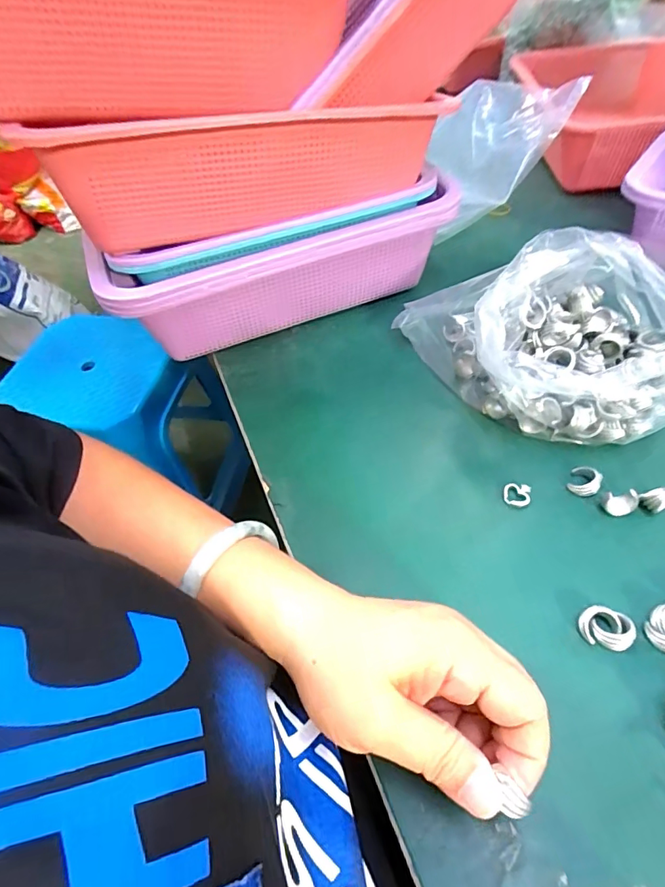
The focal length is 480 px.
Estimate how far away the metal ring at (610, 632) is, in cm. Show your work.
Endpoints: (577, 619), (636, 638)
Actual span ≈ 3.2 cm
Span in pixels = √((636 - 577)² + (638 - 619)²) = 62 px
Distance from the camera = focal length × actual span / span in pixels = 480 × 3.2 / 62 = 24.8 cm
